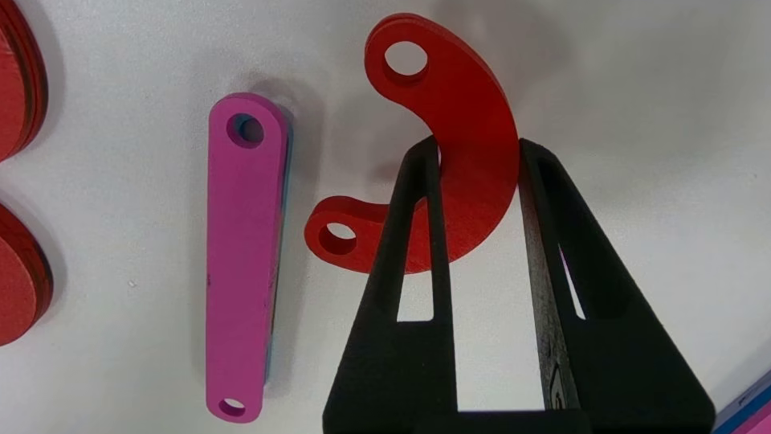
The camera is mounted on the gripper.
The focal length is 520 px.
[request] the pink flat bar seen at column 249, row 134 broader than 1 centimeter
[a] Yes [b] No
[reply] a
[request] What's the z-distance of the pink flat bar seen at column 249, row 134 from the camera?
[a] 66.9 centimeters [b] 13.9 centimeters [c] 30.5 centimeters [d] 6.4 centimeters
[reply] b
